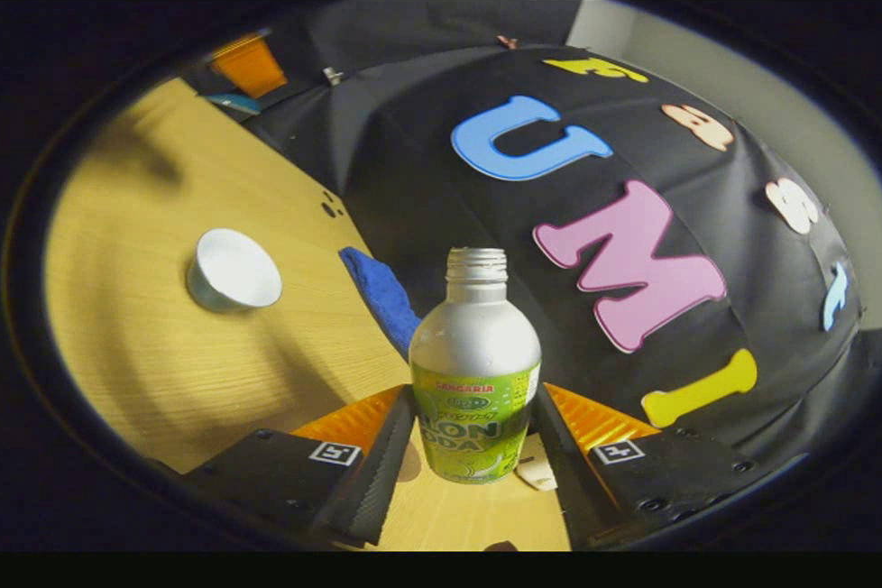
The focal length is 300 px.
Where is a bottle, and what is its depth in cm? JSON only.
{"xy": [475, 375], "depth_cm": 11.3}
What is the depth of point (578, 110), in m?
0.557
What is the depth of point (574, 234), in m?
0.587
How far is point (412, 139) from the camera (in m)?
0.605
